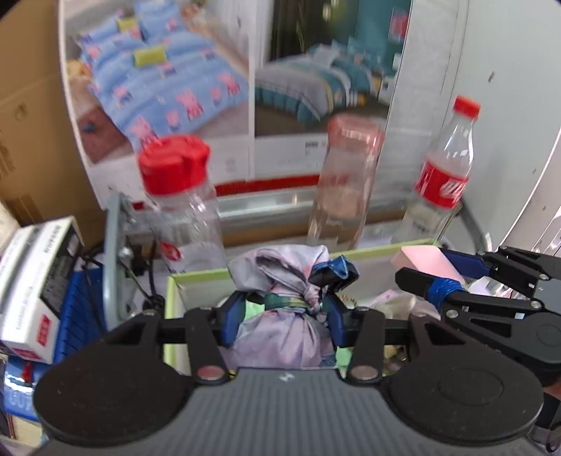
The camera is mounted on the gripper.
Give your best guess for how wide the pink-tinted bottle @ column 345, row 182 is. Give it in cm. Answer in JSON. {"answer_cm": 5.3}
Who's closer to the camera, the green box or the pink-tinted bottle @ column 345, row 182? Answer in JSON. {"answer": "green box"}
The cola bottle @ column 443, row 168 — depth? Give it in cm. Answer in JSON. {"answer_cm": 24.0}
